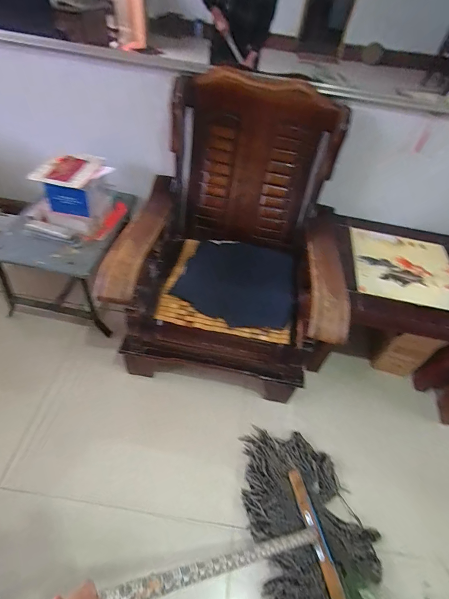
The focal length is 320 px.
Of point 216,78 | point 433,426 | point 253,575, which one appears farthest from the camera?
point 433,426

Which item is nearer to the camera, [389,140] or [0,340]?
[389,140]

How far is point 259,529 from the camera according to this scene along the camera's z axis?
1.083 meters

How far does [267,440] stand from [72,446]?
0.754 metres

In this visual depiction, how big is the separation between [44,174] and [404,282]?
146.8cm

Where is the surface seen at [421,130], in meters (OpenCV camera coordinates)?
(0.769, -0.658, 1.264)

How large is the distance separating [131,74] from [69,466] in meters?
1.555

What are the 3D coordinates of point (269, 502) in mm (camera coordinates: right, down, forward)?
(154, 697, 1112)

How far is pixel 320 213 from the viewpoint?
1401 millimetres

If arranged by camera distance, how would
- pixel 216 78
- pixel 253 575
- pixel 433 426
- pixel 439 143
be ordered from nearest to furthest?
pixel 253 575 → pixel 216 78 → pixel 439 143 → pixel 433 426

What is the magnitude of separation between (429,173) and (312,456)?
4.175 feet

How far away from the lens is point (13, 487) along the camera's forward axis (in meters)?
1.115

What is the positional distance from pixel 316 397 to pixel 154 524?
0.793 meters

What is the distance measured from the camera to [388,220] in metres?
1.530

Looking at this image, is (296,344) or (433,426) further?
(433,426)

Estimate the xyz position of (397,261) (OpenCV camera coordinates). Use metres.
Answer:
(0.732, -0.159, 1.374)

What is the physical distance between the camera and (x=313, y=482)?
3.974 feet

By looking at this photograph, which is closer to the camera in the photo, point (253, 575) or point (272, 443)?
point (253, 575)

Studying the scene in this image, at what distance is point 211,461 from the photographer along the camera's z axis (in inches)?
47.97

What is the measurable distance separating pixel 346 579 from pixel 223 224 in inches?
53.17

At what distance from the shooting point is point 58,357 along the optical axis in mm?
1470

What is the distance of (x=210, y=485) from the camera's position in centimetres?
115.9

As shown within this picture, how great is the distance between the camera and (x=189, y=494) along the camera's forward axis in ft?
3.723
